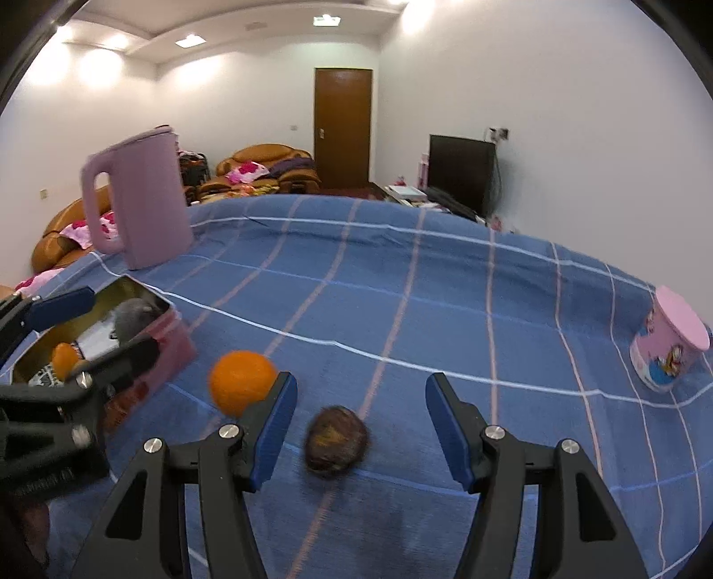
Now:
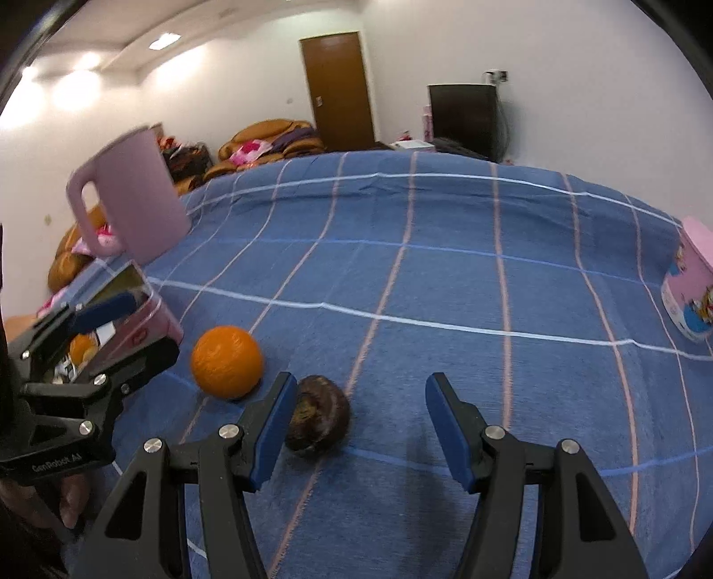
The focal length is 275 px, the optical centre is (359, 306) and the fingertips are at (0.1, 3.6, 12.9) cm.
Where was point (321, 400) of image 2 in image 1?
[343, 428]
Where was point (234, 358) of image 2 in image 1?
[258, 385]
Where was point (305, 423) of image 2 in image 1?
[328, 447]
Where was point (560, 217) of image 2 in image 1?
[546, 283]
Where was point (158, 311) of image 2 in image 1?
[178, 326]
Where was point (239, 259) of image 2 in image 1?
[247, 286]
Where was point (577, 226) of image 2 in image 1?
[559, 291]
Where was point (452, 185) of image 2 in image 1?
[455, 246]
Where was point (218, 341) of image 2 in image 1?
[241, 367]
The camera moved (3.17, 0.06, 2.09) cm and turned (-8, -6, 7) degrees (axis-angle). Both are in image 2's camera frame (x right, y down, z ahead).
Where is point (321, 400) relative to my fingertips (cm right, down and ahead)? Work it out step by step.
Match in image 1: (343, 428)
Lens distortion: small
With the camera's turn undone = (343, 428) rotated by (8, 6, -7) degrees = (384, 384)
Parallax in x = 384 - 321 = 63 px
Pixels from centre = 384 - 359 = 25 px
Depth = (focal length · move right - pixels from centre · move ahead) / parallax = (275 · 3.17 - 25 · 2.09) / 63 = (871.75 - 52.25) / 63 = 819.5 / 63 = 13.0 cm
Right of the camera ≈ -1.9 cm
Down from the camera ≈ 4.7 cm
From the fingertips = (right, down, depth) - fingertips = (-1.9, 4.7, 13.0) - (0.1, 3.6, 12.9) = (-2.0, 1.1, 0.1) cm
If I closed now, would that point be between the fingertips? maybe
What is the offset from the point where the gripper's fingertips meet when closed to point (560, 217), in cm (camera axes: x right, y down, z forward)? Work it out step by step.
Match in image 1: (546, 283)
Lens distortion: too large to triangulate
Depth by eye ≈ 20.8 cm
Right of the camera ≈ 20.1 cm
Down from the camera ≈ -8.9 cm
From the fingertips = (right, down, depth) - fingertips = (20.1, -8.9, 20.8) - (0.1, 3.6, 12.9) = (20.0, -12.5, 7.9) cm
If I closed now, would that point be between the fingertips? no
